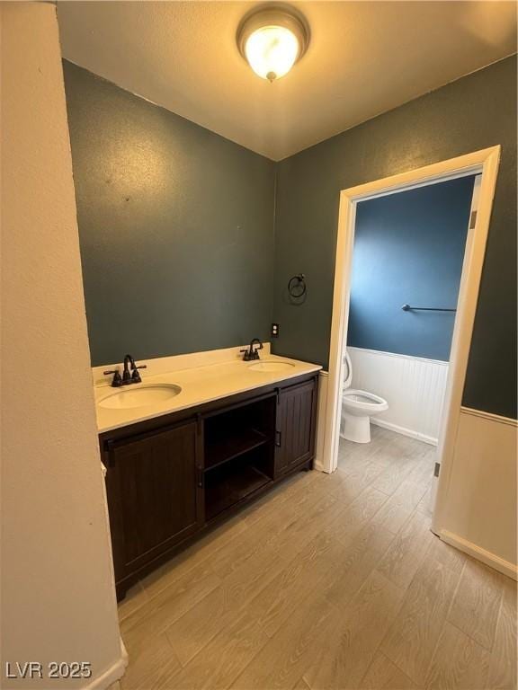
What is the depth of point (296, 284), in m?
2.232
